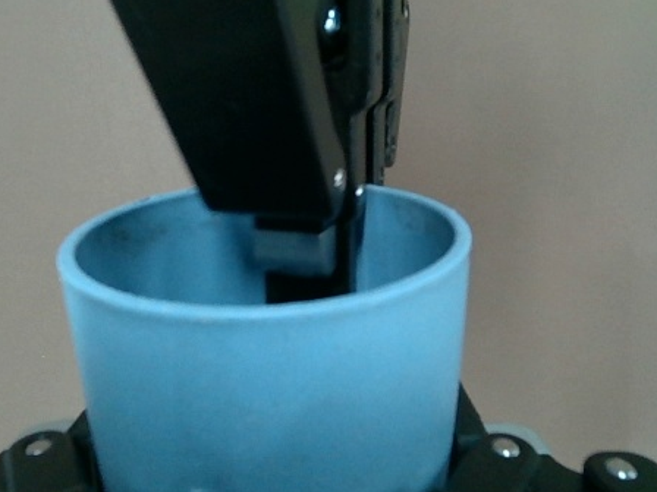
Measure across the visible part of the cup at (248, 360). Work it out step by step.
Actual size ≈ 6.2 cm
Edge pixels: (78, 360), (459, 360)
Size in pixels = 459 - 78 = 381 px
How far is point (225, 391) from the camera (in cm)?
7.7
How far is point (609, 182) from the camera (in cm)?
50.9
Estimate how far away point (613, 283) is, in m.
0.50
